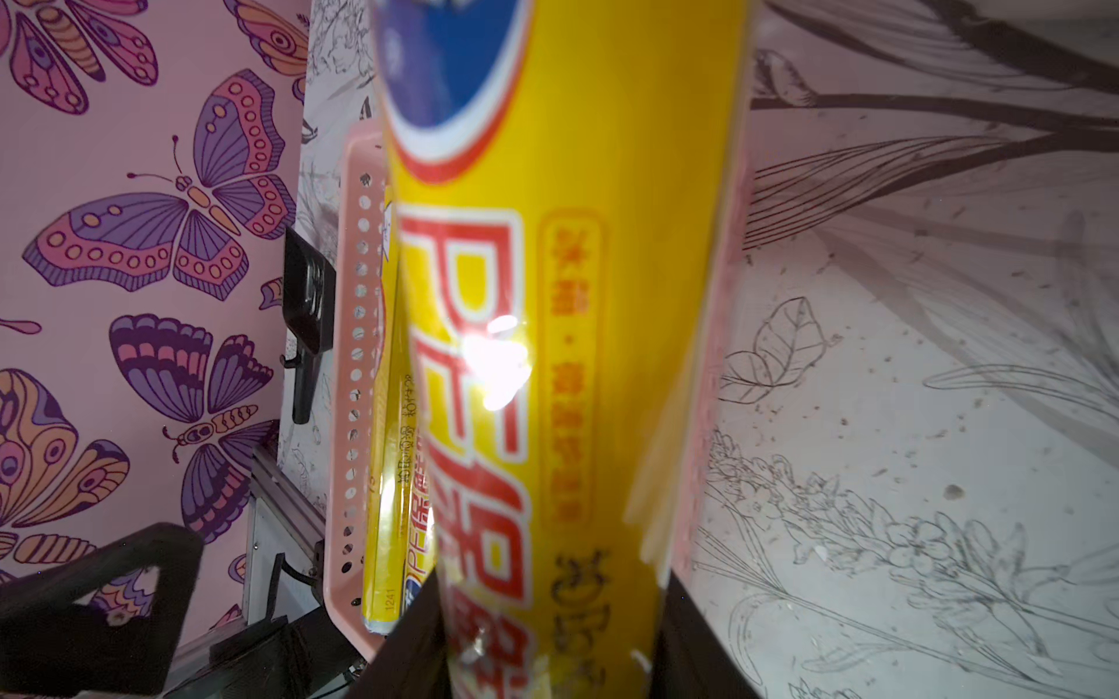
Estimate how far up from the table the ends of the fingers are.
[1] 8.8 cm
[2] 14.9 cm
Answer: 2
